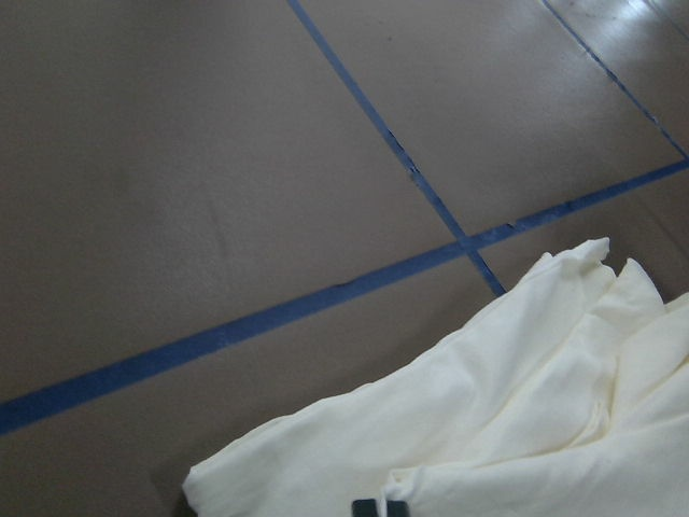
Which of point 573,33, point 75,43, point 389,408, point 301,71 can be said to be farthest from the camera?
point 573,33

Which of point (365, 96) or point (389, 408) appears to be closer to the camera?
point (389, 408)

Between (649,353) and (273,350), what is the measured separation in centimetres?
20.5

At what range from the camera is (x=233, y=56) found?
328 millimetres

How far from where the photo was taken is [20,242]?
8.06 inches

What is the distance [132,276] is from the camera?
216mm

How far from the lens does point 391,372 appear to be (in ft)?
0.792

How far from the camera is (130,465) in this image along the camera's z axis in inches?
6.95

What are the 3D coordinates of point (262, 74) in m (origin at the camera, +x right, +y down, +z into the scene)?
(-0.055, -0.123, 0.330)

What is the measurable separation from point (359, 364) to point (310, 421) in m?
0.041

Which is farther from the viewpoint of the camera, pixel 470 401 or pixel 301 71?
pixel 301 71

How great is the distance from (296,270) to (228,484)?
0.105m

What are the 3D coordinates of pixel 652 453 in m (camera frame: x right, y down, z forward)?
(0.149, 0.093, 0.240)

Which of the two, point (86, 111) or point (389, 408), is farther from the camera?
point (86, 111)

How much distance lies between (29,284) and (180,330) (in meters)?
0.060

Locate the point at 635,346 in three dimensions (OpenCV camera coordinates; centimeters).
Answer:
(16.3, 4.8, 28.1)

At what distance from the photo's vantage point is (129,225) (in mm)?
229

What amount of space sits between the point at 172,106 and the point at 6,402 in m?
0.175

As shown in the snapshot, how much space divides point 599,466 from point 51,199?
275 millimetres

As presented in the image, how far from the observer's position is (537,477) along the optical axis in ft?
0.711

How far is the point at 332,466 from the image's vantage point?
0.198 metres

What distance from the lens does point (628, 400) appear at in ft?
0.846

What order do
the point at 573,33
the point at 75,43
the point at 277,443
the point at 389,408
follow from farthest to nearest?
the point at 573,33 → the point at 75,43 → the point at 389,408 → the point at 277,443
